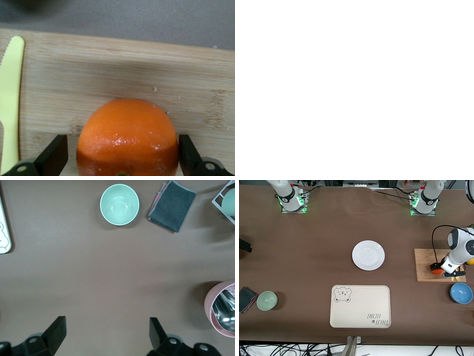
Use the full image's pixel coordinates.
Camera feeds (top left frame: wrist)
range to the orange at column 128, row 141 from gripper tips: 4.6 centimetres
